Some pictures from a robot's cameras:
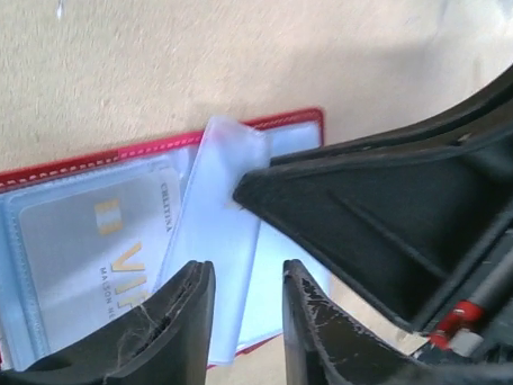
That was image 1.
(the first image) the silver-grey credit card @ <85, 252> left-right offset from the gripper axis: Left 5 cm.
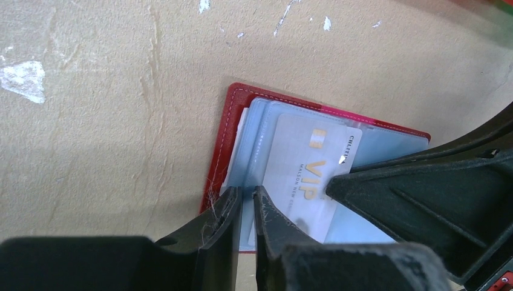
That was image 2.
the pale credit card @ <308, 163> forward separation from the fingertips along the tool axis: 2 cm.
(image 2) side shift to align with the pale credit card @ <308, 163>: Right 4 cm.
